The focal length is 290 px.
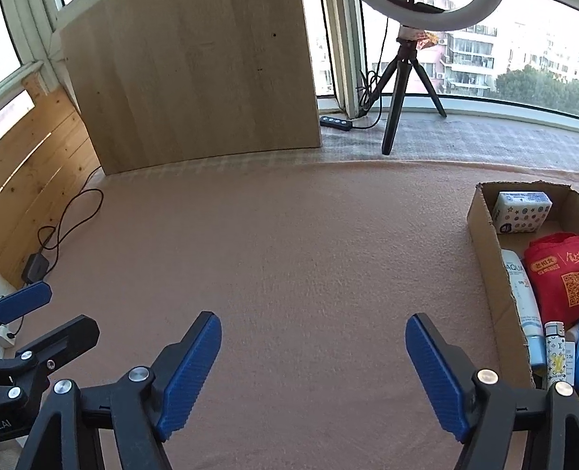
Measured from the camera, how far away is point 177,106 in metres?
0.485

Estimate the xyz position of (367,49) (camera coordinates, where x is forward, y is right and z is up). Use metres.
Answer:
(0.451, 0.138, 0.348)

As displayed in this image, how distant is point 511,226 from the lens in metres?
0.277

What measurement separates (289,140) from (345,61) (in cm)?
17.9

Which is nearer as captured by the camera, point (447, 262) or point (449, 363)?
point (449, 363)

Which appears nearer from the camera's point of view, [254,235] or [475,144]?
[254,235]

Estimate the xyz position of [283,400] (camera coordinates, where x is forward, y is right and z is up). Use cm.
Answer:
(24.6, -0.8, -15.7)

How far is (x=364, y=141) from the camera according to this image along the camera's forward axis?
481mm

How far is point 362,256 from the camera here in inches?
13.03

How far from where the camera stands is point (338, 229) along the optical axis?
1.199ft

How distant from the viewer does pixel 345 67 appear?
0.458m

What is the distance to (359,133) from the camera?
0.500 meters

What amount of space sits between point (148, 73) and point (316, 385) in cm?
57.4

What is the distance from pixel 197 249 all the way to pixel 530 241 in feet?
1.438

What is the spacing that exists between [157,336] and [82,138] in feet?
2.091

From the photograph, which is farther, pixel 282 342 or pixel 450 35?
pixel 450 35

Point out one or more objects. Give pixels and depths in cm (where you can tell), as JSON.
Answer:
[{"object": "cardboard box", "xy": [483, 242], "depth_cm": 26.6}, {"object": "white patterned carton", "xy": [523, 211], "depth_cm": 25.6}, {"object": "tripod", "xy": [398, 101], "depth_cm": 40.4}, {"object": "red pouch", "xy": [563, 282]}, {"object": "small patterned bottle", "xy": [556, 355]}, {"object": "leaning wooden board", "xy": [198, 63], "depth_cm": 42.5}]

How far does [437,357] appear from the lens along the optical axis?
0.076 m
